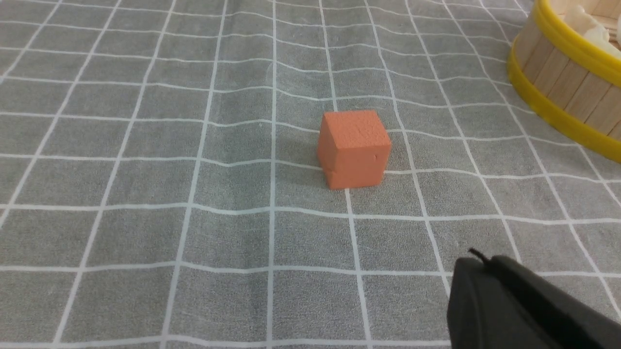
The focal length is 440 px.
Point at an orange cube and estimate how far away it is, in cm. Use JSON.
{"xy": [354, 146], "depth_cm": 26.1}
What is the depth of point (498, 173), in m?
0.314
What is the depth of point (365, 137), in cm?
26.8
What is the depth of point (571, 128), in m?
0.348
